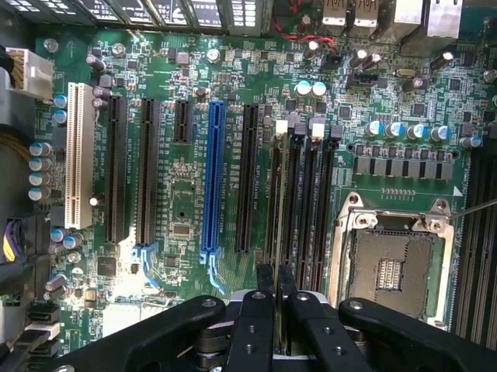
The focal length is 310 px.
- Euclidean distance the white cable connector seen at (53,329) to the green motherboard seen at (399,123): 24.9 cm
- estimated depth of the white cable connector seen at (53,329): 19.2 cm
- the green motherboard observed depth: 18.0 cm
